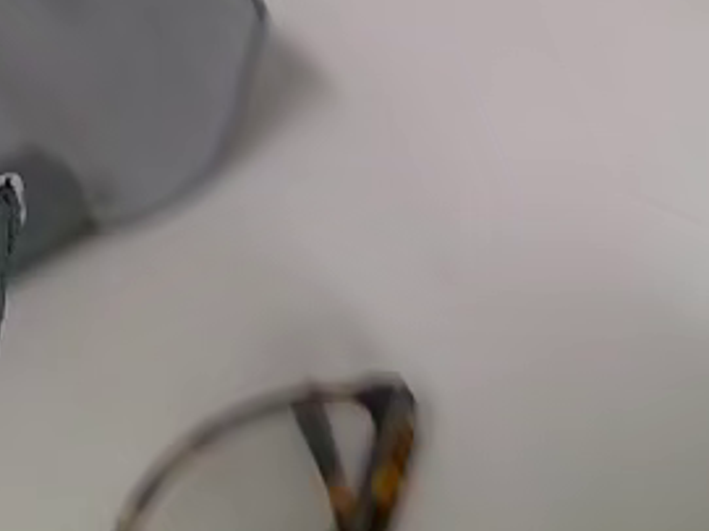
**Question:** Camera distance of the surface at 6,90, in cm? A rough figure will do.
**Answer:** About 25 cm.

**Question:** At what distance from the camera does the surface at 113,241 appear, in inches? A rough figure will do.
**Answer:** About 9 in.

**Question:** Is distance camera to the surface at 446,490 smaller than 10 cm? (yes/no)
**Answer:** No.

